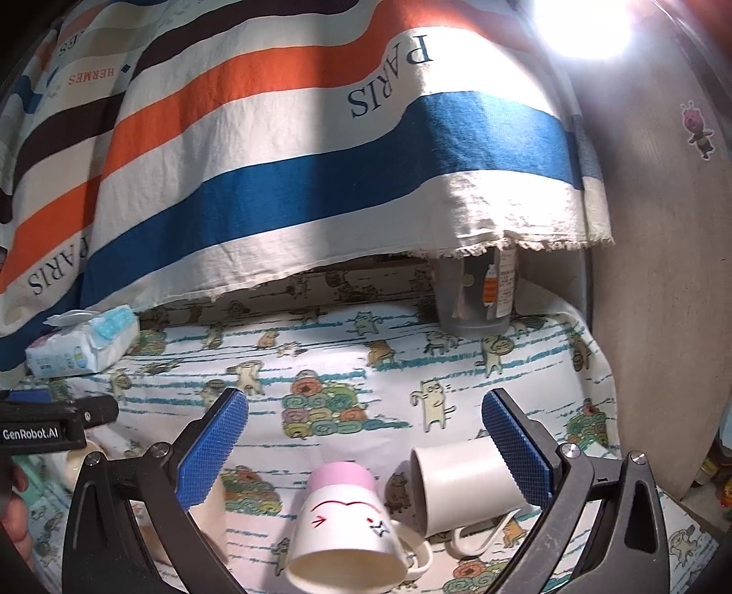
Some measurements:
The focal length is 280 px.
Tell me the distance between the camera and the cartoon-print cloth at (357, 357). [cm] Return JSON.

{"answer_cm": 23.5}

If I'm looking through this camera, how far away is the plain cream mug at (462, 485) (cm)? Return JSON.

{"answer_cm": 16.7}

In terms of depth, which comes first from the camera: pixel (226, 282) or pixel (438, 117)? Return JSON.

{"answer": "pixel (438, 117)"}

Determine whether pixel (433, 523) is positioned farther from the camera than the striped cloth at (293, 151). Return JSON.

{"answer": false}

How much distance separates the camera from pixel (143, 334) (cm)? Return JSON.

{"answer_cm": 30.5}

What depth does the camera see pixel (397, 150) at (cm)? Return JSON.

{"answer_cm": 21.2}

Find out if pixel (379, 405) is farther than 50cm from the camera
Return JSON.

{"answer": false}

